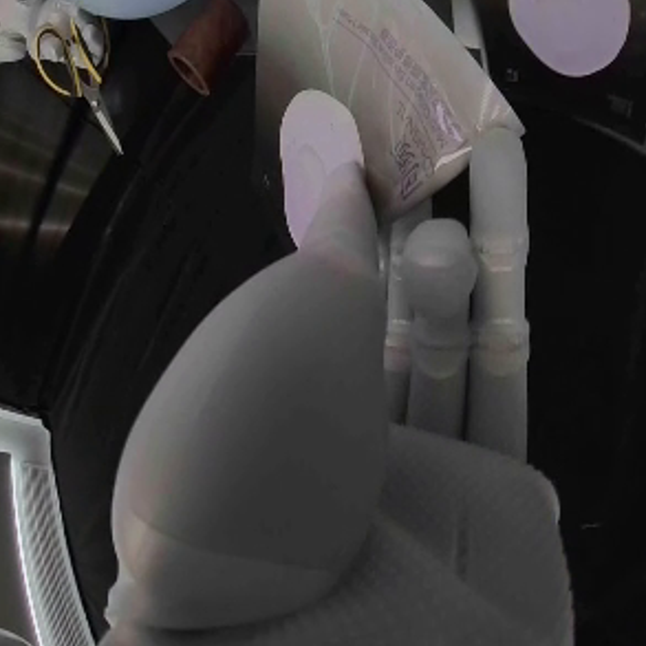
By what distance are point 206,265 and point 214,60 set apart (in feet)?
1.836

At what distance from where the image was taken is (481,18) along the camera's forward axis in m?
0.167

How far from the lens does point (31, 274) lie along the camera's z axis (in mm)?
826

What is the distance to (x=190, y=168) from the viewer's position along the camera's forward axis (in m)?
0.964

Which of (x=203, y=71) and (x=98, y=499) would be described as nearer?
(x=203, y=71)

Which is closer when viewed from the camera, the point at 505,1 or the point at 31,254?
the point at 505,1

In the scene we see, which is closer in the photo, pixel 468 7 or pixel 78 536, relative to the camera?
pixel 468 7

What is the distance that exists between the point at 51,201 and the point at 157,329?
0.640 m

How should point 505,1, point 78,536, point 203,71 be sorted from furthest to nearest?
point 78,536
point 203,71
point 505,1

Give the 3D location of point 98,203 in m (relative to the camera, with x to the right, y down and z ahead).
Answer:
(-0.928, -0.366, 0.970)

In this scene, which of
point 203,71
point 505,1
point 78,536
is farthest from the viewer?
point 78,536

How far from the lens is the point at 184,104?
41.21 inches

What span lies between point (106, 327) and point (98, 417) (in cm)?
28.0

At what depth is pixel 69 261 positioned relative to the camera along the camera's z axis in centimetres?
94.4

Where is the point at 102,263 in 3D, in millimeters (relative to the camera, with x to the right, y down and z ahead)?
(-921, -172, 1029)

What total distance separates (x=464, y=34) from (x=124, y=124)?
1269mm

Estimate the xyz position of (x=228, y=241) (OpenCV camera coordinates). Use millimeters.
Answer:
(-275, -187, 824)

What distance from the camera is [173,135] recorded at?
1051 millimetres

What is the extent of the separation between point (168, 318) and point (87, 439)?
1.780ft

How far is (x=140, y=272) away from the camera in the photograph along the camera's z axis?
0.955 meters

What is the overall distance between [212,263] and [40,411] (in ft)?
3.506

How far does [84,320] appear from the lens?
102.0 centimetres

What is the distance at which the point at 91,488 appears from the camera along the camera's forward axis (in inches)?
32.11
